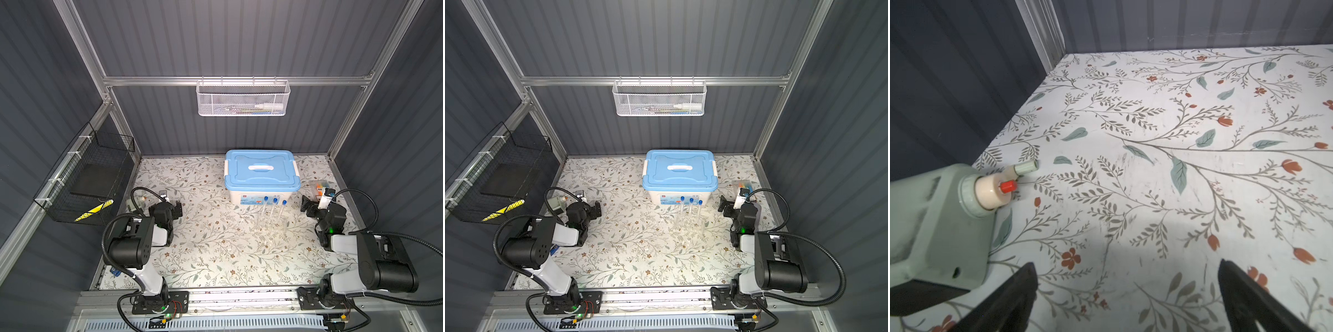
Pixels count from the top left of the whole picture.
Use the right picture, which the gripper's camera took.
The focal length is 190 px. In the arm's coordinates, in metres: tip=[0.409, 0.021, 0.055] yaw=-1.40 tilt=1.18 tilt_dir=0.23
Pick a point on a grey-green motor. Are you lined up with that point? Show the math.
Grey-green motor: at (919, 229)
Going straight down, the gripper lands at: (1134, 290)
Gap right in the image ≈ -0.120 m
Gap up in the image ≈ 0.023 m
Image right, in the arm's axes = (cos(yaw), sin(yaw)) = (cos(-1.40), sin(-1.40)) = (0.170, -0.985)
Image up, in the arm's axes = (-sin(yaw), cos(yaw)) = (0.985, 0.170)
Move = gap right × image right + gap up × image up = -0.120 × (0.170, -0.985) + 0.023 × (0.985, 0.170) = (0.002, 0.122) m
Goal = tip + move = (0.409, 0.021) + (0.002, 0.122) = (0.411, 0.143) m
Distance to move = √(0.002² + 0.122²) = 0.122 m
Lined up (within 0.02 m)? 0.122 ≥ 0.02, so no
